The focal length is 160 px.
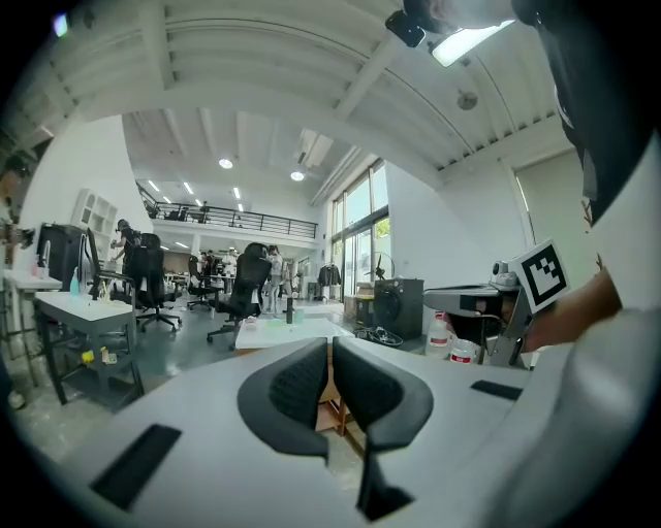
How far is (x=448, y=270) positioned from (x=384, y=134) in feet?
7.285

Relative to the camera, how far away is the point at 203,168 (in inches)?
192.23

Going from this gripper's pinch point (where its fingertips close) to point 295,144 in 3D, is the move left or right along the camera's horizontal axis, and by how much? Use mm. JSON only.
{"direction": "left", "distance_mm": 1126}

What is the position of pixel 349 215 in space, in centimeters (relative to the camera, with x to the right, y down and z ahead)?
(80.4, -181.1, 581.5)

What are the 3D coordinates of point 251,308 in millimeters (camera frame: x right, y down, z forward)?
(-874, 531, 1642)

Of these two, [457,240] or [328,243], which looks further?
[328,243]

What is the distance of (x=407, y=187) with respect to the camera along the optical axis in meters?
2.997

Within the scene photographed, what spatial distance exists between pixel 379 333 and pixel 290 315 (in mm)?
1478

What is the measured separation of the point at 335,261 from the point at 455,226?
486.1cm

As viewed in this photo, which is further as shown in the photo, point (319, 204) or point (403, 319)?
point (319, 204)

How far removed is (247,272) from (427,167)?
2.953 m

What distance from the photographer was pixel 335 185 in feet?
19.630

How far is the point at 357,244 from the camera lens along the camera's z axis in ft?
17.178

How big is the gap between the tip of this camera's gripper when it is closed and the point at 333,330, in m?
0.921

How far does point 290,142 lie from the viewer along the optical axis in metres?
4.470

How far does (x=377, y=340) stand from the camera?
1.892 metres

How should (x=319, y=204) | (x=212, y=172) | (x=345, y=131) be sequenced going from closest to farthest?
(x=345, y=131), (x=212, y=172), (x=319, y=204)

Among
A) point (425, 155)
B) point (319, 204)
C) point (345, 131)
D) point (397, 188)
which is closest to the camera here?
point (345, 131)

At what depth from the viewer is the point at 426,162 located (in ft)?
6.597

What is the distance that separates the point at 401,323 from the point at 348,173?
204.61 inches

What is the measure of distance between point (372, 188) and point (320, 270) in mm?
3480

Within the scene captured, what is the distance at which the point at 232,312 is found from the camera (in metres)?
1.525

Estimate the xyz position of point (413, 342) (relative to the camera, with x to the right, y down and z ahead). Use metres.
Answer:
(1.202, 1.143, 1.917)

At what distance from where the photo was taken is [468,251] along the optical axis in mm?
1877

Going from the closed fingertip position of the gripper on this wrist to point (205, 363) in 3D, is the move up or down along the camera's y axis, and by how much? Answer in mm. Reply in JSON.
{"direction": "down", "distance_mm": 883}

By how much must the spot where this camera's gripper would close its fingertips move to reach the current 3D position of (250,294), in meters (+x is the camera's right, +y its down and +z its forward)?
(-0.887, 0.310, 1.536)

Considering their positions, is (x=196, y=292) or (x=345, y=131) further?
(x=196, y=292)
